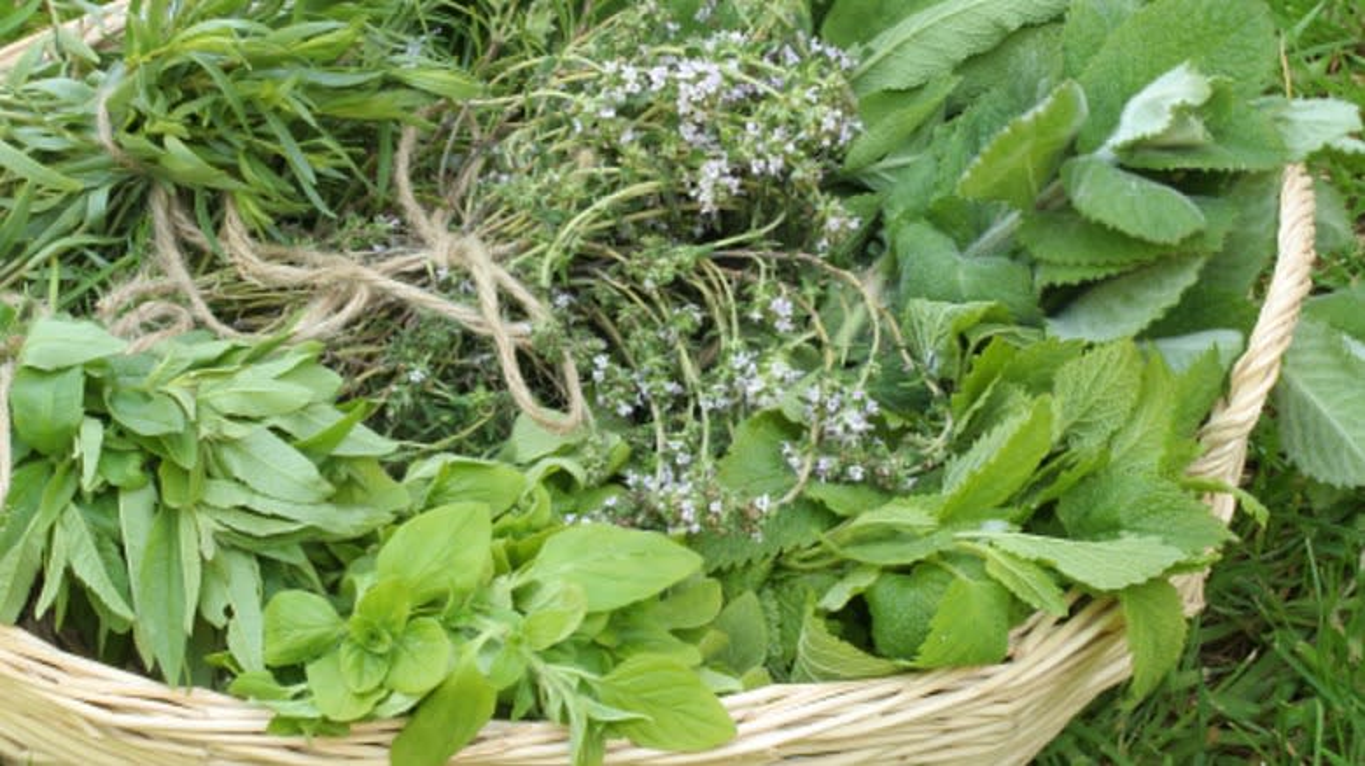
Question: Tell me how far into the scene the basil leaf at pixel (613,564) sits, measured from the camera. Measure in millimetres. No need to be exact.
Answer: About 706 mm.

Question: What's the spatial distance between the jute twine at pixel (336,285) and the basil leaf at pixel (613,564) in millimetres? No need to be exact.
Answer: About 160 mm.

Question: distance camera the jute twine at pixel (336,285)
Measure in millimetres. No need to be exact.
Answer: About 812 mm.

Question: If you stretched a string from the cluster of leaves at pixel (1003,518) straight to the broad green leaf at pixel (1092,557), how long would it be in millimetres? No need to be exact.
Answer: About 32 mm.

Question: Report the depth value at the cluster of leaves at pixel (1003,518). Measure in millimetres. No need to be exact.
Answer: About 739 mm.

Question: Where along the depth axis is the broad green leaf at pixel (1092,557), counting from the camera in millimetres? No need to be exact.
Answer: About 718 mm.

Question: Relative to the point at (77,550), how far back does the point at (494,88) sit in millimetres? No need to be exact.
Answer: About 171 mm.

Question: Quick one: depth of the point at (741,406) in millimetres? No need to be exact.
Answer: About 783 mm.

